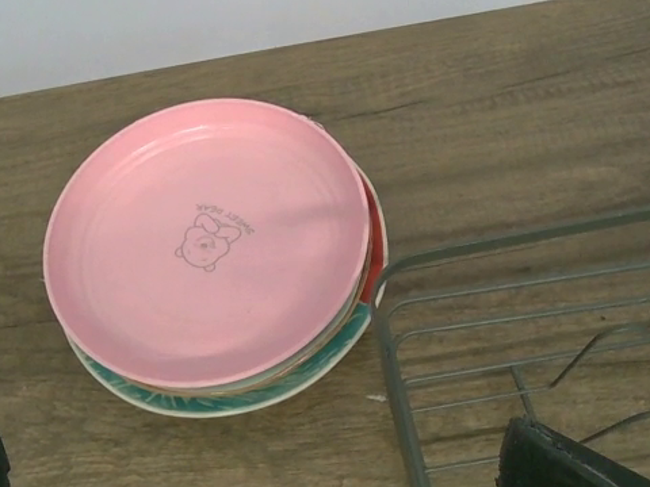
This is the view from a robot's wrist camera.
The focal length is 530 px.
What distance is there between the teal-and-red plate at (217, 402) and the pink plate at (210, 240)? Answer: ~0.104 metres
Let's figure out how wide the pink plate at (210, 240) is. Answer: 0.195 metres or so.
